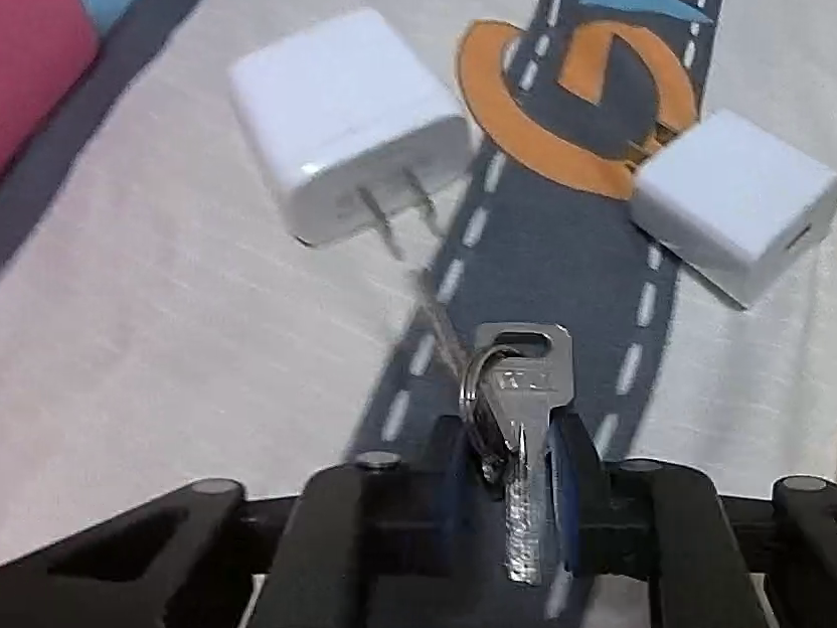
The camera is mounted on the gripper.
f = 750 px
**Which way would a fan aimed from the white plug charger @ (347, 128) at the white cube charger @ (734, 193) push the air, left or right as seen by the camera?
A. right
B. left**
A.

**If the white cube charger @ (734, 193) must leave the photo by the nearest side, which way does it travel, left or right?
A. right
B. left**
A.

